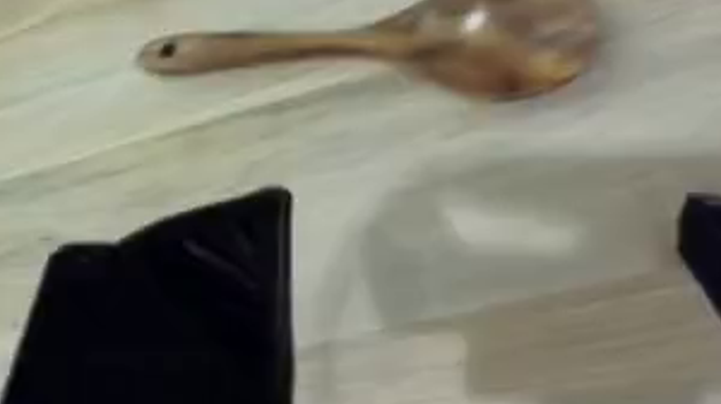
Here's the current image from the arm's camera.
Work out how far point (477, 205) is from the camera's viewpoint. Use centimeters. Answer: The camera is 46.9 cm from point (477, 205).
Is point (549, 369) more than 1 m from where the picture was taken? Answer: no
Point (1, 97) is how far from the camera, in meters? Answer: Point (1, 97) sits about 0.544 m away.
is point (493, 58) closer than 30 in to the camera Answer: yes
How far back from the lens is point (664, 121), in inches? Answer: It's about 17.7 in away.
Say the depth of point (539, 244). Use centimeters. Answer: Around 46.1 cm.
